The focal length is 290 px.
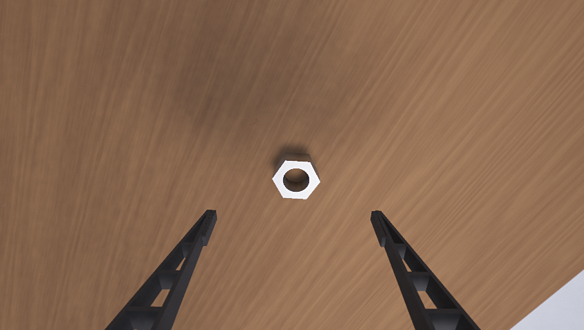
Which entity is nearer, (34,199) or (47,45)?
(47,45)

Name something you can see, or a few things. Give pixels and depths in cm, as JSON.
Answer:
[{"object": "nut", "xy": [299, 186], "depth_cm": 23.2}]

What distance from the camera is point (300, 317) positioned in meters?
0.307

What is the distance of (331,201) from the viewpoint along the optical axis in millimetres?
247

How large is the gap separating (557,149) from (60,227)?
0.429 meters

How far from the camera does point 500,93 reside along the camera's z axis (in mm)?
208

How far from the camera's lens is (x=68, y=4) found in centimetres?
18.9

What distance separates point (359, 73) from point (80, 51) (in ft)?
0.647

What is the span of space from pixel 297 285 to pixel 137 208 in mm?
169

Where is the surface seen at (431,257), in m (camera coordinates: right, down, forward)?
(0.132, 0.088, 0.271)

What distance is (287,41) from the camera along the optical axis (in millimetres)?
196

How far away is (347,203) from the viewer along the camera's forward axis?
248mm

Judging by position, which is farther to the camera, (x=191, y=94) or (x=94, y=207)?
(x=94, y=207)

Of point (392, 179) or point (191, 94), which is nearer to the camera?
point (191, 94)

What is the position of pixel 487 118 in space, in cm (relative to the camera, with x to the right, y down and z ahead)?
(14.7, -3.5, 21.6)

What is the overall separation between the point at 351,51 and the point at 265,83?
64 millimetres

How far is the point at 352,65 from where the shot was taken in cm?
20.2

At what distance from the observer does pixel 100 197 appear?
249 mm
